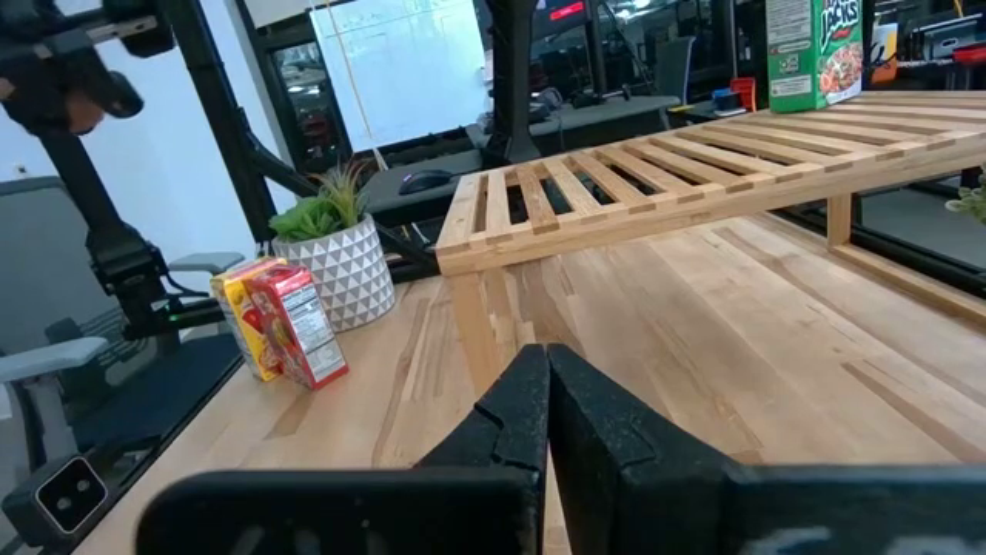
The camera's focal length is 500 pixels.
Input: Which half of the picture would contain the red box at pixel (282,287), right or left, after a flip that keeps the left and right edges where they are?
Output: left
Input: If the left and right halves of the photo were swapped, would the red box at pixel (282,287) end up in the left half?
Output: no
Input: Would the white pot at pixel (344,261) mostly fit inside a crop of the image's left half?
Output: yes
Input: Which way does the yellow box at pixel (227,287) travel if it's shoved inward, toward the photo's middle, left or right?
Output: right
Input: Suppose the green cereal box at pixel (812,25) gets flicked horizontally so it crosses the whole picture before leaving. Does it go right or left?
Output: left
